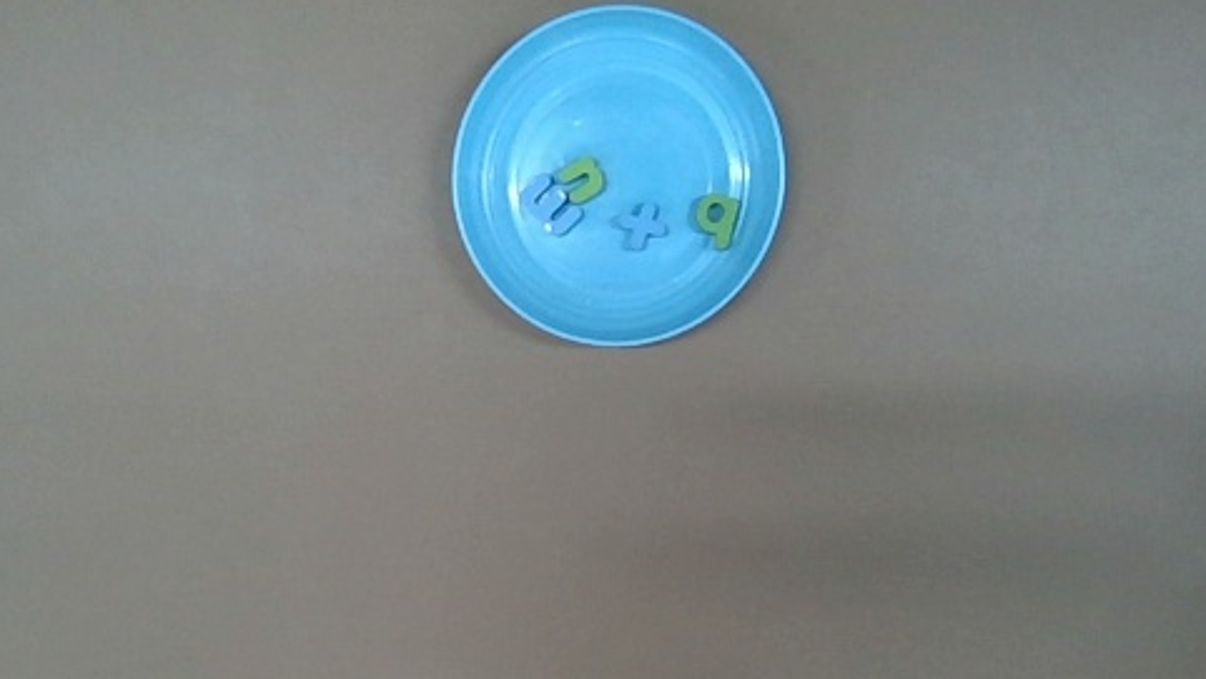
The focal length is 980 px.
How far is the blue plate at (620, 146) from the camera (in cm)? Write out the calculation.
Physical span ≈ 19.8 cm
Edges: (619, 6), (619, 344)
Span in the image = 344 − 6 = 338 px
Depth = focal length × physical span / span in the image = 980 × 19.8 / 338 = 57.4 cm
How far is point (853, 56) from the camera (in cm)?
58.9
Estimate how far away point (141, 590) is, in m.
0.666
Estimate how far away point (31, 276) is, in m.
0.628
